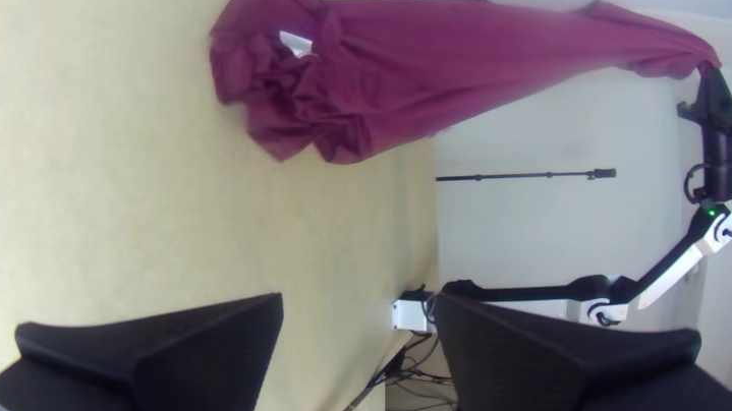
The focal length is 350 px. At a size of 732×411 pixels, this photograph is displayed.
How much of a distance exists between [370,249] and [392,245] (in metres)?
0.09

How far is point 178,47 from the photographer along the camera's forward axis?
0.24 meters

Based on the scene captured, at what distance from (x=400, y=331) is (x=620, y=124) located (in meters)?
1.82

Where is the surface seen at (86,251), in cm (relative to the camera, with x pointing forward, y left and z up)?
(17.3, 18.1, -2.9)

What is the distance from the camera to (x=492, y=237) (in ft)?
5.99

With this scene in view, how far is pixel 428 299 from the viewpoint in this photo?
2.018 ft

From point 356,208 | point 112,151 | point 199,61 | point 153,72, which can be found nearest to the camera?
point 112,151

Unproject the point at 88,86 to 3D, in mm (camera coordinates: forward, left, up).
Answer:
(172, 186, 82)

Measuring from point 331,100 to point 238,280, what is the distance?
206 mm

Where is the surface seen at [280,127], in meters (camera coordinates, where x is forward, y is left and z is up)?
(0.345, 0.087, 0.080)

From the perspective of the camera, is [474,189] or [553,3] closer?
[553,3]

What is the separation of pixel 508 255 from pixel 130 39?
1.91 m

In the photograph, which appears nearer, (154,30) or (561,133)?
(154,30)

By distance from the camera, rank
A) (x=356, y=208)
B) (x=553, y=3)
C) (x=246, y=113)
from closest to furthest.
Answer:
(x=246, y=113) → (x=356, y=208) → (x=553, y=3)

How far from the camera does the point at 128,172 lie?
206mm

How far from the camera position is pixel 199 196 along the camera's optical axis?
26.4 cm

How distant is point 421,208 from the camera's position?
770mm

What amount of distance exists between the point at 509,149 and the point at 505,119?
17.0 cm

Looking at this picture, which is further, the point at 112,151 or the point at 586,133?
the point at 586,133

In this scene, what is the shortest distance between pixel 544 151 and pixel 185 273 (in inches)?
75.44

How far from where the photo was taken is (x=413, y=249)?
0.72 meters

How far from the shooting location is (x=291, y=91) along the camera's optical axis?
0.34 m

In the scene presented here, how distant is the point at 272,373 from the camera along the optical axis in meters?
0.33
